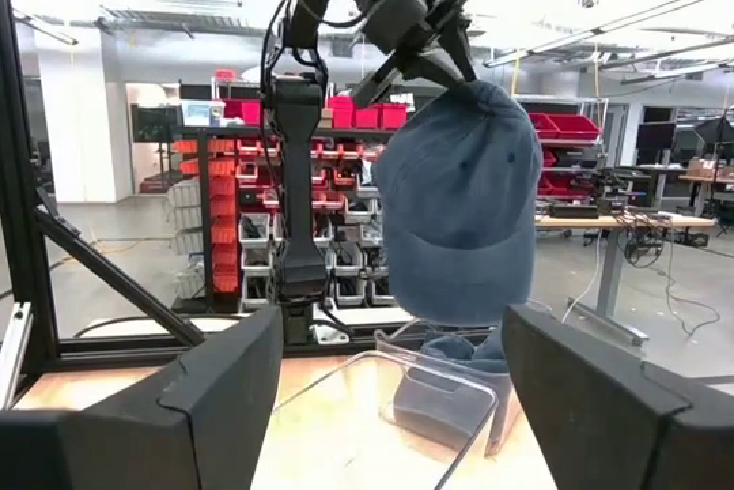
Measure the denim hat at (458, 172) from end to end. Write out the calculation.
True size ≈ 23.8 cm
Edges: (446, 91), (481, 324)
Apparent size = √((481 - 446)² + (324 - 91)²) = 236 px
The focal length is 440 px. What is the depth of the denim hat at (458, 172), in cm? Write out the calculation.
Depth = focal length · true size / apparent size = 440 · 23.8 / 236 = 44.4 cm
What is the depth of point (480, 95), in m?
0.422
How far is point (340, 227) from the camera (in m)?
2.388
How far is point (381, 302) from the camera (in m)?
2.494
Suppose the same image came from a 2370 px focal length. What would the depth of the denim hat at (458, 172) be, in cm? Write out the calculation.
Depth = focal length · true size / apparent size = 2370 · 23.8 / 236 = 239.0 cm
